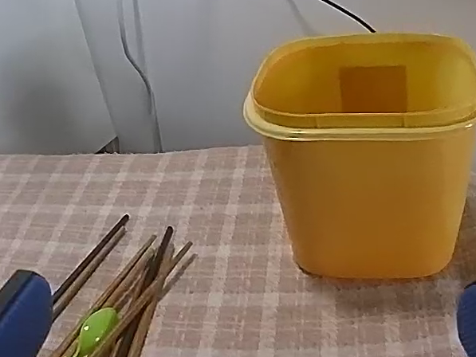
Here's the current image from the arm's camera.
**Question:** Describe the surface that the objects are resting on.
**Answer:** They rest on a surface covered with a light brown and pinkish plaid cloth.

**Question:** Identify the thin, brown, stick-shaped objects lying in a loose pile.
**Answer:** They look like chopsticks, some lighter and some darker brown.

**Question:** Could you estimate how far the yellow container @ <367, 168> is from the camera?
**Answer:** 264 millimetres

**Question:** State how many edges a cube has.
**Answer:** 12 edges

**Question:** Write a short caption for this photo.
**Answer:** Yellow bin beside scattered chopsticks

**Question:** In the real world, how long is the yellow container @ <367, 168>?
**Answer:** 174 millimetres

